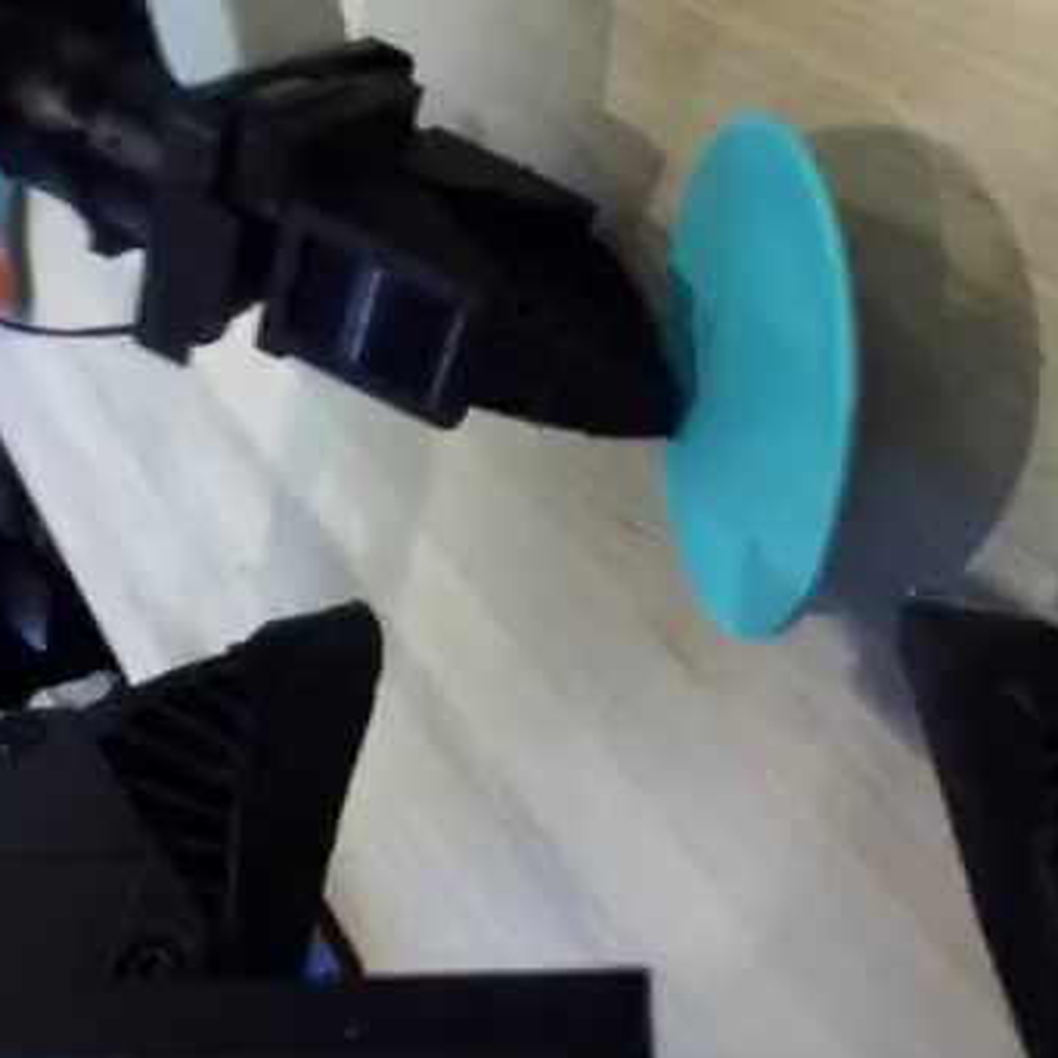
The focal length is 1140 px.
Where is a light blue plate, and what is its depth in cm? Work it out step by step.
Pixel: (758, 299)
Opposite edges: (757, 119), (767, 637)
Span in the image = √((767 - 757)² + (637 - 119)²) = 518 px
Physical span ≈ 10.9 cm
Depth = focal length · physical span / span in the image = 1140 · 10.9 / 518 = 24.0 cm
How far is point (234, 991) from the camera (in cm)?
10.1
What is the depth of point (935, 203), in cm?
24.5
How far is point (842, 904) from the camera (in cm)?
28.7
